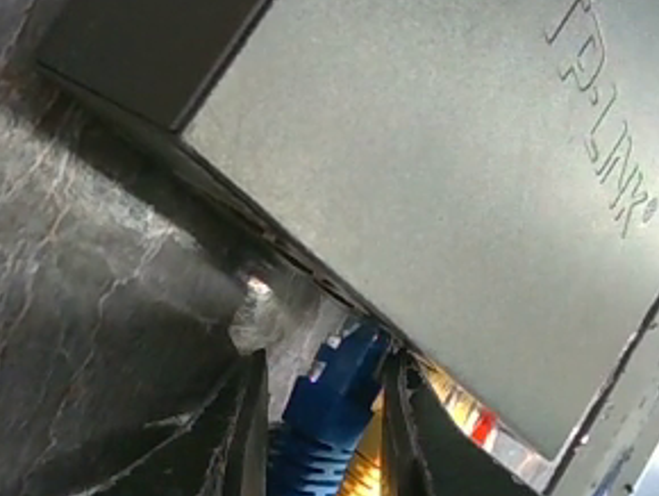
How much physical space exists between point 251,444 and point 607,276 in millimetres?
98

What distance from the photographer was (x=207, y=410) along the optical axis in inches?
4.49

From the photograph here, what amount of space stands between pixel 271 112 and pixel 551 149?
62 mm

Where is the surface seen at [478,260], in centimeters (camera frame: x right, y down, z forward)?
(2.2, 0.2, 13.0)

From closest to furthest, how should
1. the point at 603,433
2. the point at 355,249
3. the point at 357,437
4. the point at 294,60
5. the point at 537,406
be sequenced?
the point at 294,60
the point at 355,249
the point at 357,437
the point at 537,406
the point at 603,433

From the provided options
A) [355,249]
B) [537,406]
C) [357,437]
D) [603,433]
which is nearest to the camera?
[355,249]

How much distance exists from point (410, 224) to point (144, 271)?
0.126ft

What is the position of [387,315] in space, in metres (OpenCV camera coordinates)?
(0.008, 0.009, 0.118)

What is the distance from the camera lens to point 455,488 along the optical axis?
8.9cm

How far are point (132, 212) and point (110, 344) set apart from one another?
20 mm

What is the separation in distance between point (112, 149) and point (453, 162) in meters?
0.043

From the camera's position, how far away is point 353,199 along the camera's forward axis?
10.0cm

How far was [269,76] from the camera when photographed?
0.083 meters

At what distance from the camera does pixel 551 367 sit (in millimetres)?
173

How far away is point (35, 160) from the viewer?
0.103 m

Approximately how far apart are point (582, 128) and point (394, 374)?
0.158 ft

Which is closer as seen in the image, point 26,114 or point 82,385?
point 26,114

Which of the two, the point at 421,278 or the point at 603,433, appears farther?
the point at 603,433

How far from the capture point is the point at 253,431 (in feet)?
0.349

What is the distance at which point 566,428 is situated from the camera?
0.196m

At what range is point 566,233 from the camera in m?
0.150

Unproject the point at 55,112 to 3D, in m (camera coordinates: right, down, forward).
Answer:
(-0.032, -0.016, 0.103)

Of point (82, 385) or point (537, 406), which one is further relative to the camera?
point (537, 406)
